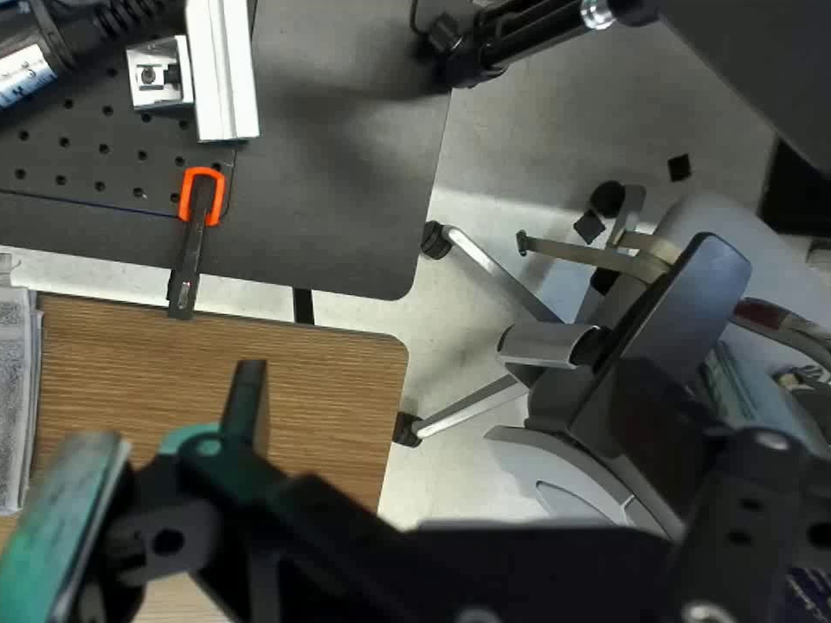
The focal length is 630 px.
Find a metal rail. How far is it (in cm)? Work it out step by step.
Location: (222, 68)
Endpoints: (193, 72), (252, 66)
Size in pixels = √((252 - 193)² + (72 - 66)²) = 59 px
Actual size ≈ 3.8 cm
Depth = focal length × actual size / size in pixels = 630 × 3.8 / 59 = 40.6 cm
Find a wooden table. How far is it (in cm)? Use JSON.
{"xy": [127, 362], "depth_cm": 46.8}
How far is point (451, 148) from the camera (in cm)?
120.0
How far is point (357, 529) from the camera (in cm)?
8.6
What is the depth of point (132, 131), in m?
0.427
